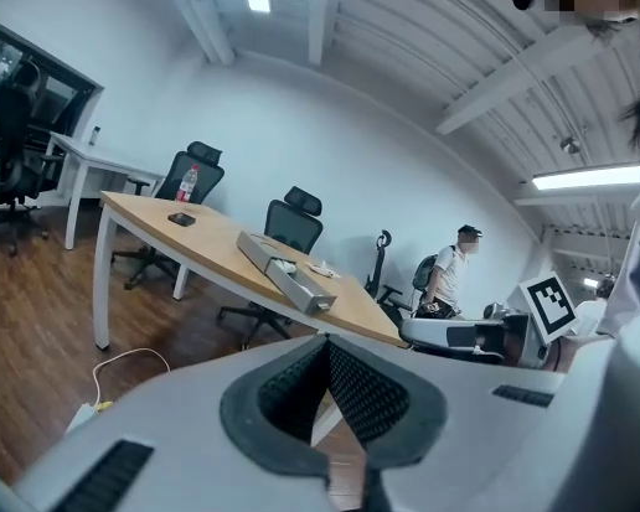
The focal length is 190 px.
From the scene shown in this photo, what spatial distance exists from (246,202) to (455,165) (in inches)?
107.69

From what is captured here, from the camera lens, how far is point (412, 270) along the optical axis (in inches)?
87.89

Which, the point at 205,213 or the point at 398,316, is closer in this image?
the point at 205,213

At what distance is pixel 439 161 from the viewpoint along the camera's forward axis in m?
2.013

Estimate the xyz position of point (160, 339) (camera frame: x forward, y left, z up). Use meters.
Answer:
(0.852, 0.920, -0.493)

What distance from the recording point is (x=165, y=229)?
488 millimetres

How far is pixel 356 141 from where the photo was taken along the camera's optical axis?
6.296 ft

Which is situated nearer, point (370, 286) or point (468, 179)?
point (370, 286)

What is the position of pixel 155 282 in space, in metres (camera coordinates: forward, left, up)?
(1.236, 1.330, -0.227)

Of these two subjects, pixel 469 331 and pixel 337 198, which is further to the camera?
pixel 337 198

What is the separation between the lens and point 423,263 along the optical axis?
6.406ft

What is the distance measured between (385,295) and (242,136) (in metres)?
2.503

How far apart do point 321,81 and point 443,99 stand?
1504mm

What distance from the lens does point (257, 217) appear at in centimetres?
199.7

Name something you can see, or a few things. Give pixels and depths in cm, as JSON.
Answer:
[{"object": "box", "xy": [261, 254], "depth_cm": 59.6}]

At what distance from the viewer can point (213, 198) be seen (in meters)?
1.907

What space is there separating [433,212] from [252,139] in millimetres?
2366

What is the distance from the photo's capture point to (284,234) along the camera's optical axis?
154.8 centimetres
